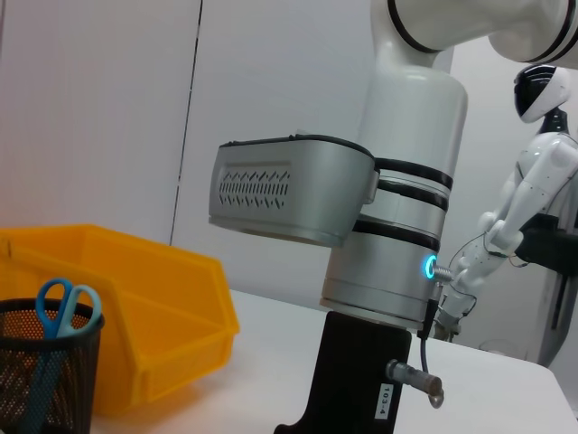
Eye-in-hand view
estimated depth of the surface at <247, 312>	30 inches
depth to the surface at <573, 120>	87 inches
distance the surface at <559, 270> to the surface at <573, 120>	26 inches
